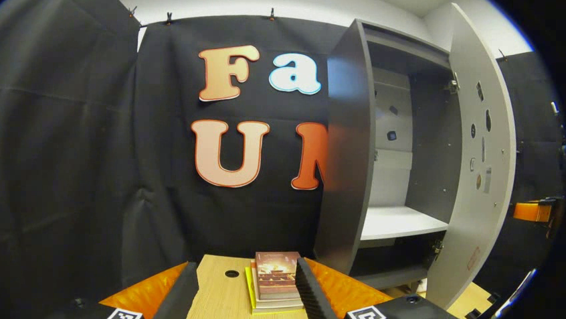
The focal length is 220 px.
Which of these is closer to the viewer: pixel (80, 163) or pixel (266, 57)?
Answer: pixel (80, 163)
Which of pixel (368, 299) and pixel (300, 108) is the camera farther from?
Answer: pixel (300, 108)
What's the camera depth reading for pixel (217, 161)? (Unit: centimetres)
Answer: 85.4
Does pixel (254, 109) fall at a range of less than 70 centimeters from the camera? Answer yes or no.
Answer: No
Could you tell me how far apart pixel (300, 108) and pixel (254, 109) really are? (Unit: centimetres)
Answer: 19.2
